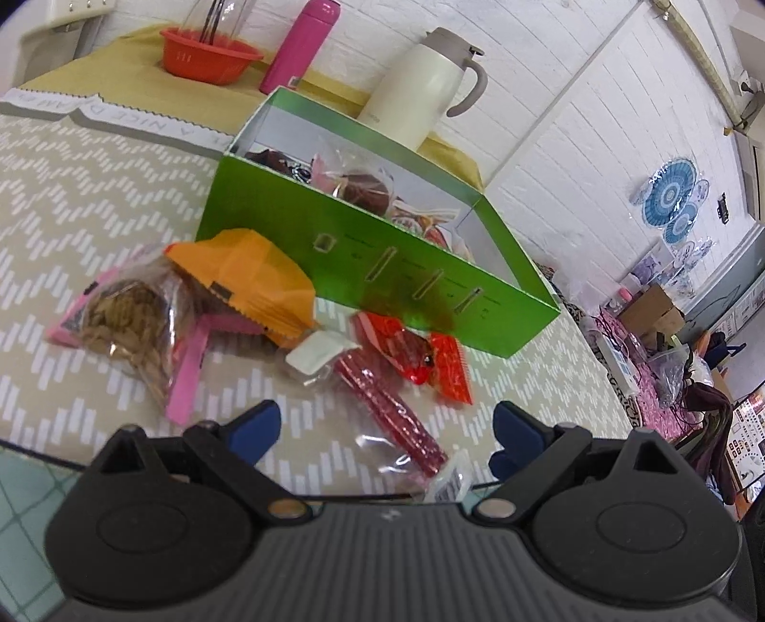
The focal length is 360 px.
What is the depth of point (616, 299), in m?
1.331
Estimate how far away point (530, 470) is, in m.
0.073
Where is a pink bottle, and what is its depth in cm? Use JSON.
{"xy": [317, 18], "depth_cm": 40.0}
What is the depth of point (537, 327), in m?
0.287
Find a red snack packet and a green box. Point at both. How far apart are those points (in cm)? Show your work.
Red snack packet: pixel (399, 424), depth ≈ 17.4 cm
Green box: pixel (497, 303), depth ≈ 25.6 cm
Offset across the image ≈ 9.8 cm
Depth offset = 25.6 − 17.4 = 8.2 cm
Distance = √(offset across the image² + depth offset²) = √(9.8² + 8.2²) = 12.8 cm
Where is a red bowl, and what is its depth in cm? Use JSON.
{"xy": [219, 63], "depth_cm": 36.0}
